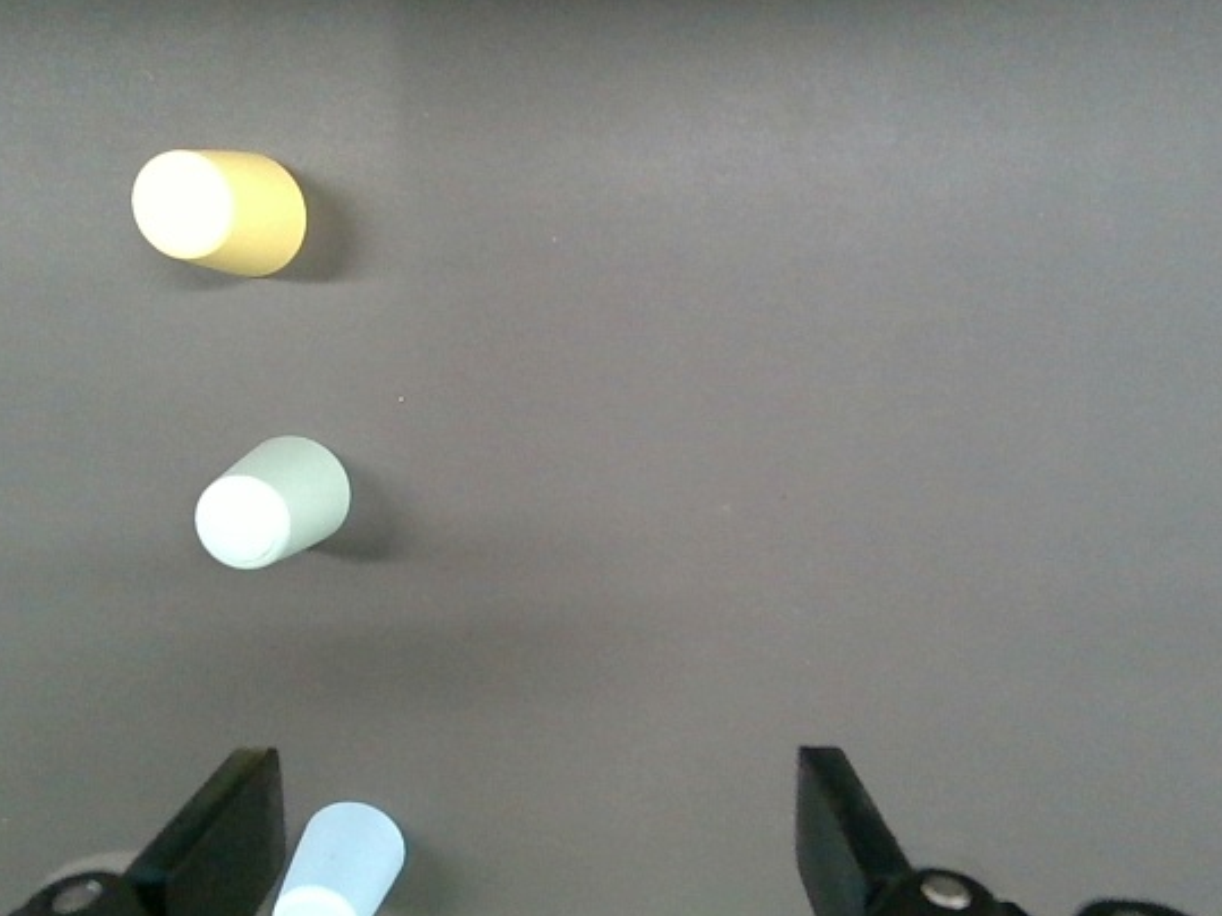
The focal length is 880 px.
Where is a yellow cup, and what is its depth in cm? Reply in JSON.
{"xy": [214, 207], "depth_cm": 46.9}
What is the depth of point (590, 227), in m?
0.541
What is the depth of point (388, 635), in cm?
60.5
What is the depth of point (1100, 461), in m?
0.557
